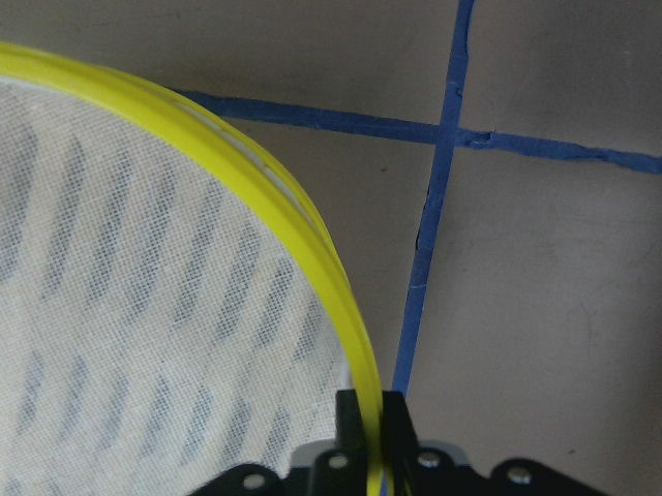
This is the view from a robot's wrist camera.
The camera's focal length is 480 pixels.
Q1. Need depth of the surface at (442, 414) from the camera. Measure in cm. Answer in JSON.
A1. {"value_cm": 29.5}

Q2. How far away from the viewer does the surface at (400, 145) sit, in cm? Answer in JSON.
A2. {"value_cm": 25.0}

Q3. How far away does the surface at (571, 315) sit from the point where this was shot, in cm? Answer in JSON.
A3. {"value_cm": 28.8}

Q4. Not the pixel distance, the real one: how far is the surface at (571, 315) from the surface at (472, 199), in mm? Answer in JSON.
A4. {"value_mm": 98}

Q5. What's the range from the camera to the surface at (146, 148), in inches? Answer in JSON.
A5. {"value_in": 5.9}

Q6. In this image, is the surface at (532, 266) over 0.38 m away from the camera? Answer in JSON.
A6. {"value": false}

